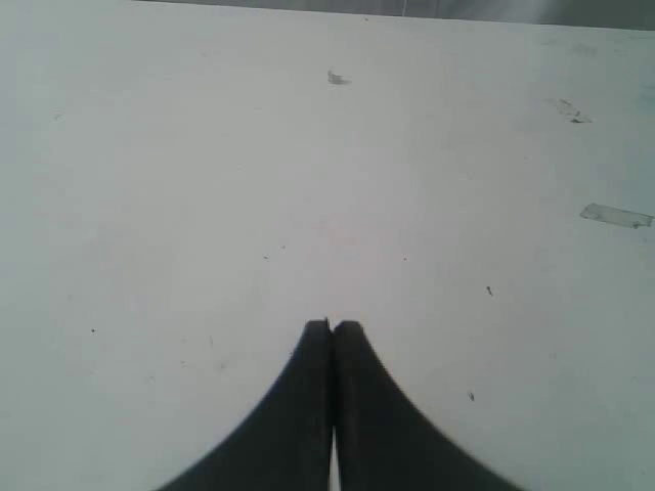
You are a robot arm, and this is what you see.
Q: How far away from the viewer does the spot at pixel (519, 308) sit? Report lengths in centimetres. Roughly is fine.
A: 32 centimetres
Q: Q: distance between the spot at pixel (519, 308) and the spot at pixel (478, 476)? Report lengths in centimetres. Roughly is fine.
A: 28 centimetres
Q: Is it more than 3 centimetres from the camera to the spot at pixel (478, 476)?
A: Yes
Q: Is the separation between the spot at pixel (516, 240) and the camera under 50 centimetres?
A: Yes
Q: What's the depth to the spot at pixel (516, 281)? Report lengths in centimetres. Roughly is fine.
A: 34 centimetres
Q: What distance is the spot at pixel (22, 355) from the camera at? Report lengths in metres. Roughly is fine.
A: 0.28 metres
